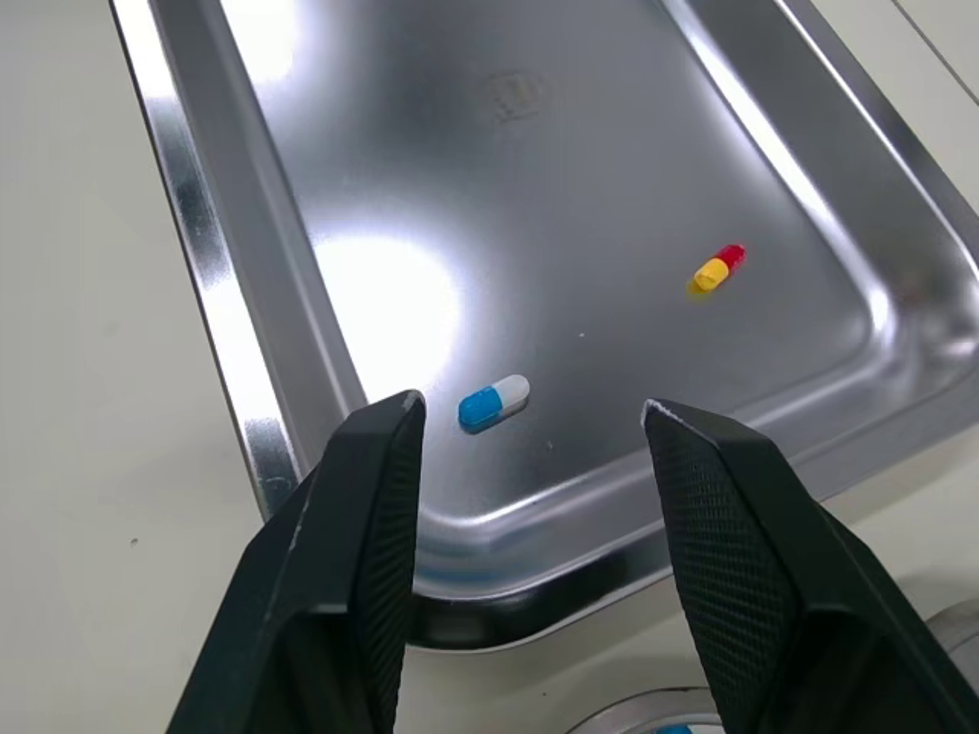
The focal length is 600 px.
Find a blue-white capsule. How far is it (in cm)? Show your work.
Location: (497, 401)
Endpoints: (460, 420), (528, 386)
Size in pixels = sqrt((528 - 460)^2 + (420 - 386)^2) = 76 px
True size: about 2.3 cm
Depth = focal length * true size / size in pixels = 600 * 2.3 / 76 = 18.2 cm
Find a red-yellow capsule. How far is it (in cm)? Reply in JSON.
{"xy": [715, 271], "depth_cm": 19.2}
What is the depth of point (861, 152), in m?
0.195
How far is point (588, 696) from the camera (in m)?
0.143
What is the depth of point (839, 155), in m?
0.199
